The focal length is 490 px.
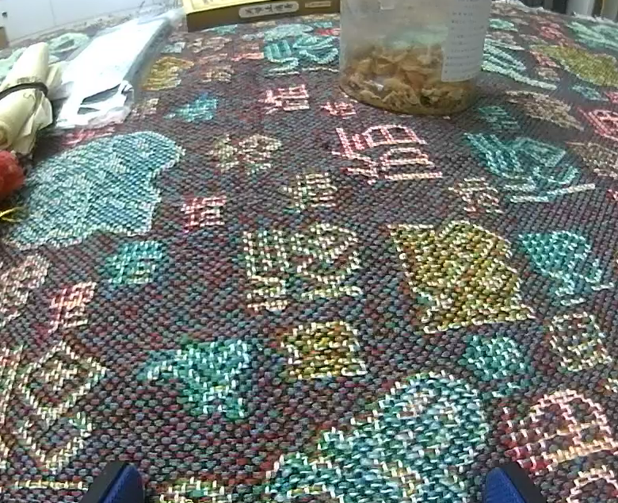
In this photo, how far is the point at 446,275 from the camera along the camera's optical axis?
162mm

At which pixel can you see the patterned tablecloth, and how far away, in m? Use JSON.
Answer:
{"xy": [394, 304], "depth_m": 0.153}

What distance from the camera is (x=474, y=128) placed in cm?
24.6

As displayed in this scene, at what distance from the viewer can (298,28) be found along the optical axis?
0.38m

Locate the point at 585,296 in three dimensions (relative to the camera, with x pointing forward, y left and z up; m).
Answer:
(0.154, -0.098, -0.012)

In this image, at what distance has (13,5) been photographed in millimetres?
2257

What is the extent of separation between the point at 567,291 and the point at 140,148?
20.1 cm

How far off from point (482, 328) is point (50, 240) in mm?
170

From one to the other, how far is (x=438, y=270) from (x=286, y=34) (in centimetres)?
27.8

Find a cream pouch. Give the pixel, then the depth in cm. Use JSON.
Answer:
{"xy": [22, 105], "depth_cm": 22.8}

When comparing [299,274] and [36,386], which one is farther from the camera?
[299,274]

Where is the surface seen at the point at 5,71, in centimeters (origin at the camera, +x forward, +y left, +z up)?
(40.1, 29.9, 19.4)

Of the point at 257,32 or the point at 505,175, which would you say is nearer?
the point at 505,175

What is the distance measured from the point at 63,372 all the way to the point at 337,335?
0.09 m

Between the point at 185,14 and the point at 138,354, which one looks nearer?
the point at 138,354

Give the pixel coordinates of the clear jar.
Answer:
(418, 10)

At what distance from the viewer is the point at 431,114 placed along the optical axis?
0.843 feet

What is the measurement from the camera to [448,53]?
237 mm

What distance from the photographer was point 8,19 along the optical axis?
229.2 centimetres

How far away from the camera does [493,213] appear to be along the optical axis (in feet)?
0.62
